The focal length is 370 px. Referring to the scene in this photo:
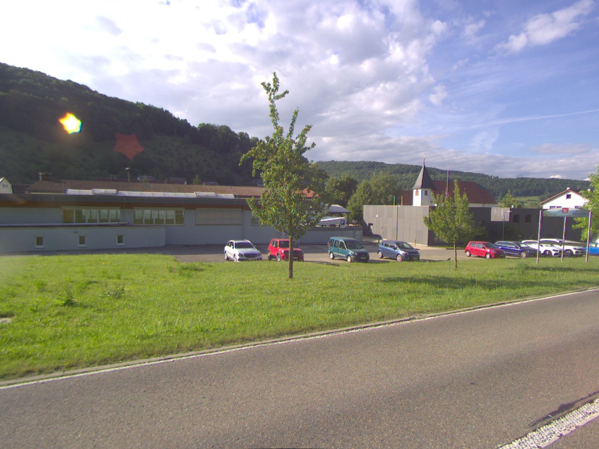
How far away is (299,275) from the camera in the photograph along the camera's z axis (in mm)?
13466

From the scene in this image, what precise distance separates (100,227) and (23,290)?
2531 cm

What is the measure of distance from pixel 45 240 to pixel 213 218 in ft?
49.8

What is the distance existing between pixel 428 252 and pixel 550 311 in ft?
99.2

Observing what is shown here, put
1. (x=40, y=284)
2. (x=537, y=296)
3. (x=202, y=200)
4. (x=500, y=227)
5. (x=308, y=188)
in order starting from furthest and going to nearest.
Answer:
(x=500, y=227) → (x=202, y=200) → (x=308, y=188) → (x=40, y=284) → (x=537, y=296)

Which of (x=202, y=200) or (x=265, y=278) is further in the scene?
(x=202, y=200)

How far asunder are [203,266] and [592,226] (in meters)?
30.3

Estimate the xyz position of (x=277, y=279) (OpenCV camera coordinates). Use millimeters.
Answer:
(-746, 1763, 12348)

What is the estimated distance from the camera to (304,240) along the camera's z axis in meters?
43.2

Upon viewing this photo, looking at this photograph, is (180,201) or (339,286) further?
(180,201)

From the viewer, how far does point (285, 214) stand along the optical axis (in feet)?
44.6

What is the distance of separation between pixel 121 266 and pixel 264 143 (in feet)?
32.7

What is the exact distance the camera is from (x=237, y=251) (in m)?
25.0

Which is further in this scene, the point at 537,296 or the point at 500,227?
the point at 500,227

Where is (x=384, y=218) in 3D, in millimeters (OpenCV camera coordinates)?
(12696, -888, 55572)

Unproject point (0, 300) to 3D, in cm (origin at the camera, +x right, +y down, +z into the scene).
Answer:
(-638, 155, 768)

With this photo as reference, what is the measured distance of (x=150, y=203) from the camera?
3645 centimetres

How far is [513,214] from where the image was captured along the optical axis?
2220 inches

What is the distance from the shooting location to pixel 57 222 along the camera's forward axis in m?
32.6

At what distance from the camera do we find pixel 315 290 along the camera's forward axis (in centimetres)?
982

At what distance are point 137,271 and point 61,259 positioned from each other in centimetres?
838

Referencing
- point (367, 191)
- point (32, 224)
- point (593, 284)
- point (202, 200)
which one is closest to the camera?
point (593, 284)

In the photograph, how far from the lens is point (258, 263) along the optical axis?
18.9 m
